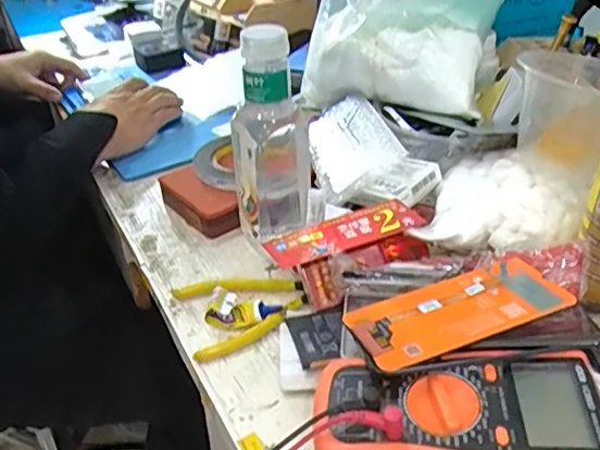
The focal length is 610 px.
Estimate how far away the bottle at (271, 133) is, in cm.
56.0
